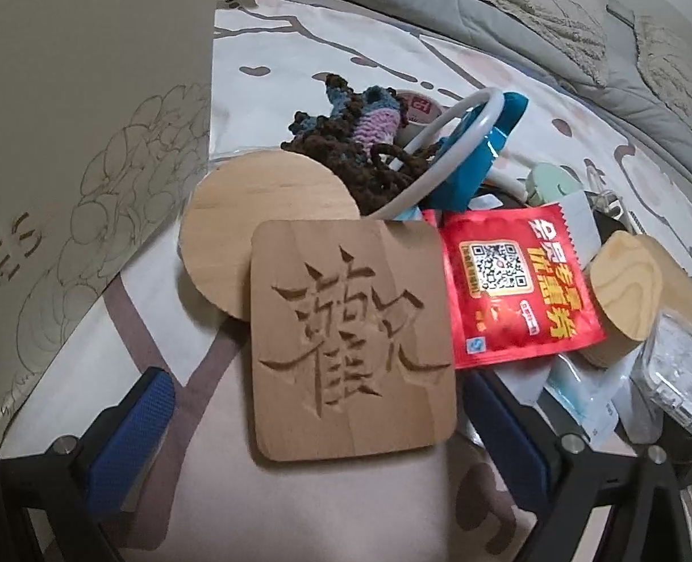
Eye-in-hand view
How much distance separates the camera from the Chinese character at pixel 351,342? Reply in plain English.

The z-distance from the camera to the Chinese character at pixel 351,342 is 10.3 cm.

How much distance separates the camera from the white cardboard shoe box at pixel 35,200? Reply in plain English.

The z-distance from the camera to the white cardboard shoe box at pixel 35,200 is 6.2 cm.

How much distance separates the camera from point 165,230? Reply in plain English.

The z-distance from the camera to point 165,230 is 14.0 cm.

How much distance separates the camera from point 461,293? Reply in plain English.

The z-distance from the camera to point 461,293 is 11.7 cm.

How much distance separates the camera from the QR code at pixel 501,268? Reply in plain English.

The z-distance from the camera to the QR code at pixel 501,268 is 12.0 cm.

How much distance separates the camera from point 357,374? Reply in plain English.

The z-distance from the camera to point 357,374 is 10.1 cm.

